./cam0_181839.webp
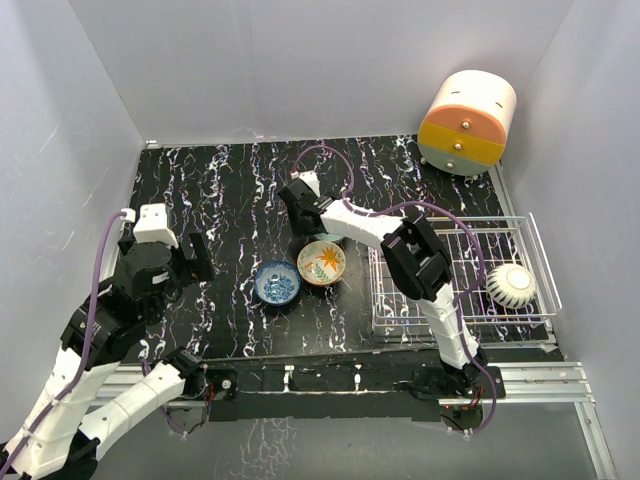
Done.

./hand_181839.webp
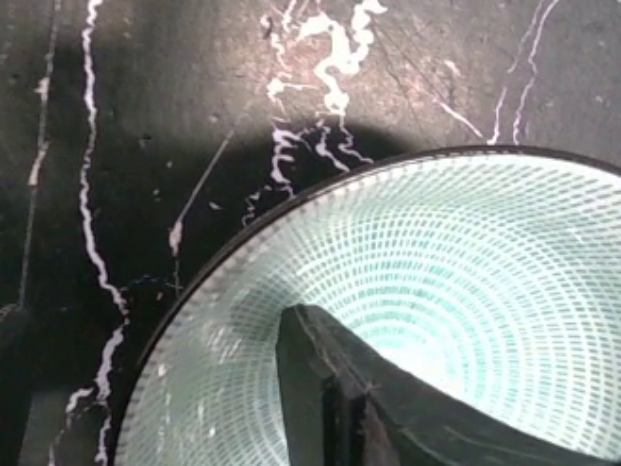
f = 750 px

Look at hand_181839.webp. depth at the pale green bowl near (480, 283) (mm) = 154
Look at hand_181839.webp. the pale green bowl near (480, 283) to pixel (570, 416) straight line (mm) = 30
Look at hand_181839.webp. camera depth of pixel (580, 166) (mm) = 112
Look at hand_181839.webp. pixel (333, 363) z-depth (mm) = 110
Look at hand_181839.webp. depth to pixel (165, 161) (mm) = 158
